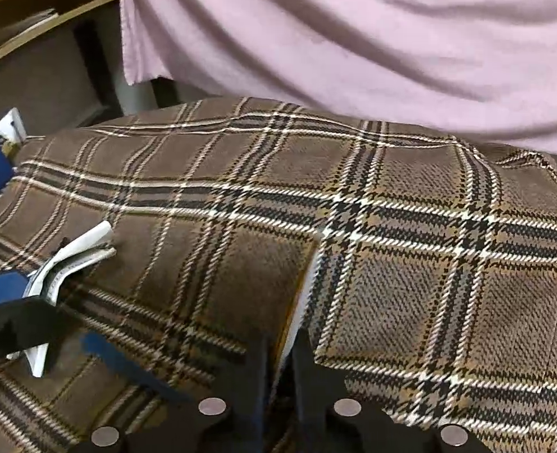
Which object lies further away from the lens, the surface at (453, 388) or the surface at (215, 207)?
The surface at (215, 207)
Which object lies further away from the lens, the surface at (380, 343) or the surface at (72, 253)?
The surface at (72, 253)
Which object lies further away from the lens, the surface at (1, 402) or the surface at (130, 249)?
The surface at (130, 249)
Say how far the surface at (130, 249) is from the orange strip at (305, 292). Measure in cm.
~9.1 centimeters
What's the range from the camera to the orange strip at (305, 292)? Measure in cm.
~12.4 centimeters
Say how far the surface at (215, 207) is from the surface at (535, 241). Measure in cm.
~13.7 centimeters
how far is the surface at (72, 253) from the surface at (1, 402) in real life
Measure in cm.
~7.8 centimeters
